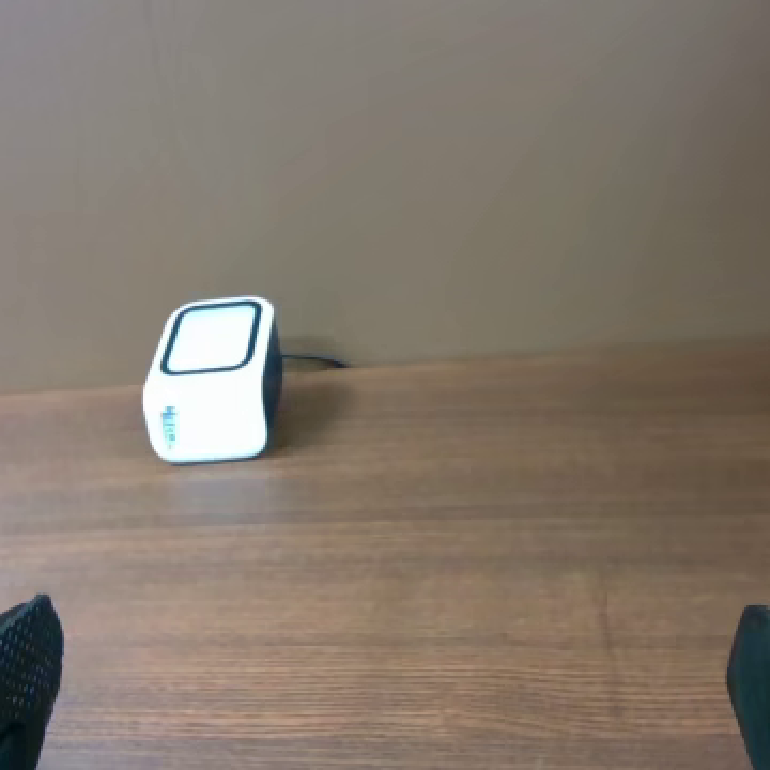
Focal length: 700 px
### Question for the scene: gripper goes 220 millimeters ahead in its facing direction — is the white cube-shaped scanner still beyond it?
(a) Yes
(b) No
a

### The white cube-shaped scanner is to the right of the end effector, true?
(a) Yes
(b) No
b

